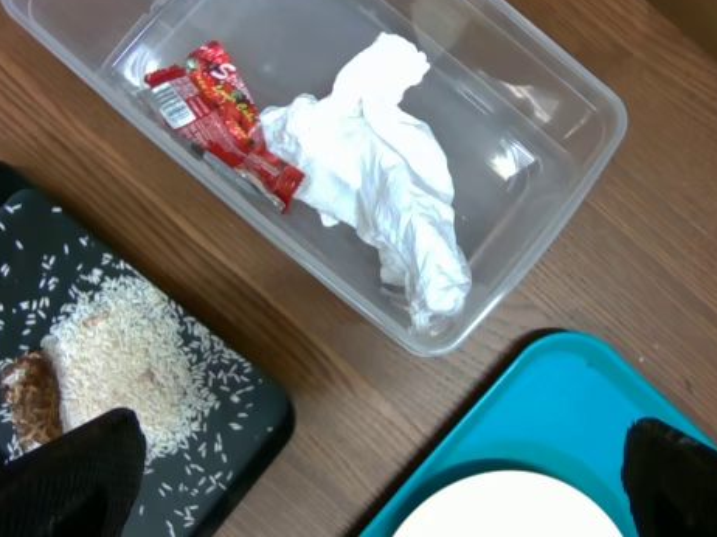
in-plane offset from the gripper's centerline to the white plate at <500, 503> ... Right 3.2 inches, down 9.5 inches
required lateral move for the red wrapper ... Left
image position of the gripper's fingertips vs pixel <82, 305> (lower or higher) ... Lower
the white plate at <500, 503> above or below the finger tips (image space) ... Below
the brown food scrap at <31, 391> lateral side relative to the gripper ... Left
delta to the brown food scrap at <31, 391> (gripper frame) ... Left 9.1 inches, down 5.8 inches, forward 7.1 inches
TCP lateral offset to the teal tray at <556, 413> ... Right 4.9 inches
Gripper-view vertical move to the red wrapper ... Up
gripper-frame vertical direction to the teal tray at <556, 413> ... Down
